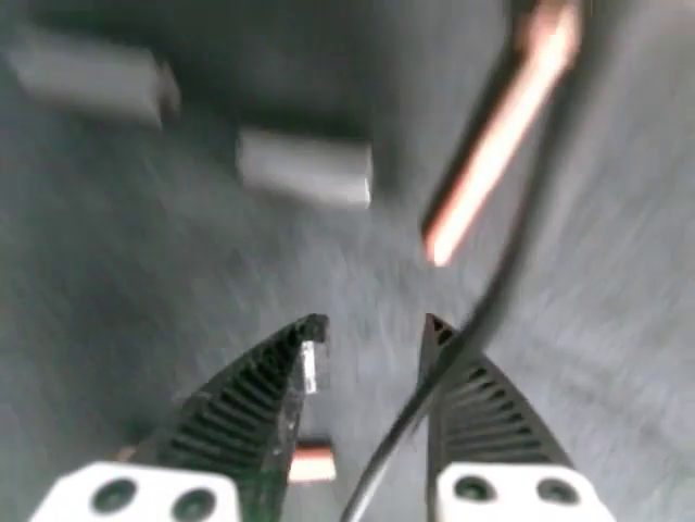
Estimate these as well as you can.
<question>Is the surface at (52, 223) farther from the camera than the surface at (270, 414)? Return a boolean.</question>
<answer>True</answer>
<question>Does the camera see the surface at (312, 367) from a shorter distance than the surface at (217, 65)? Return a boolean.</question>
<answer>True</answer>
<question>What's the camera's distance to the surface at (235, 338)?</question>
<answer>Around 17.6cm.</answer>
